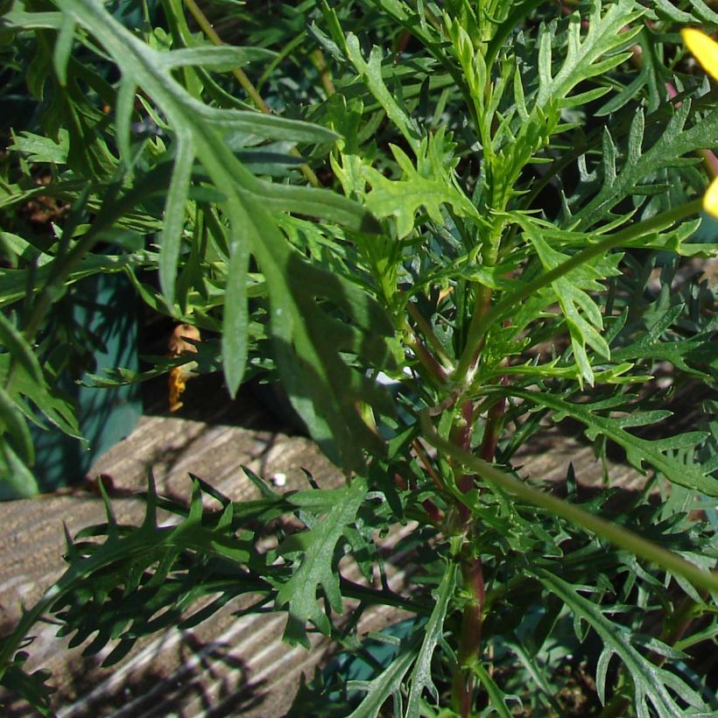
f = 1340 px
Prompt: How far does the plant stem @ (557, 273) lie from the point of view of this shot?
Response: Roughly 39.1 cm from the viewpoint.

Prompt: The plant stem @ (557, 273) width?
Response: Just about 0.3 cm.

